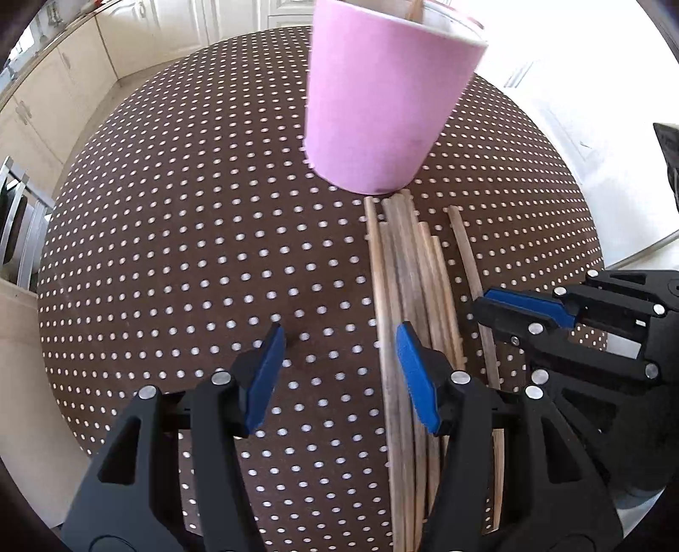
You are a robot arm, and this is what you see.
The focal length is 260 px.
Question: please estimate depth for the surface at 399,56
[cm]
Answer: 7.6

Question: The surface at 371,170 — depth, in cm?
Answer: 14.5

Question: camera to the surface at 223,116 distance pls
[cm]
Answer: 17.5

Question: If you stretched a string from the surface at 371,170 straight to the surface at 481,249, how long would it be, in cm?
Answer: 9.4

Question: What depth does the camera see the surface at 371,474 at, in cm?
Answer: 11.3

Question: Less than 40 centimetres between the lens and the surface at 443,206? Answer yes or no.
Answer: yes

